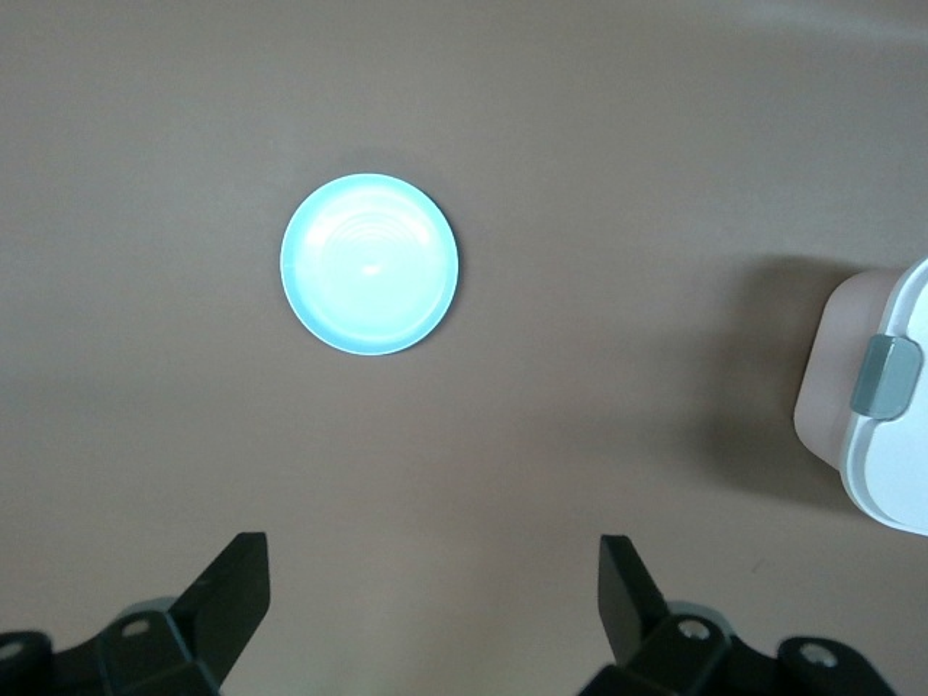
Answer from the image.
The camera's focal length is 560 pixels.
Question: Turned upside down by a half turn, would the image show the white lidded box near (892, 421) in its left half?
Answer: Yes

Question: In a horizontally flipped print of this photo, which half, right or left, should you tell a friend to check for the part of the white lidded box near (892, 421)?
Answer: Left

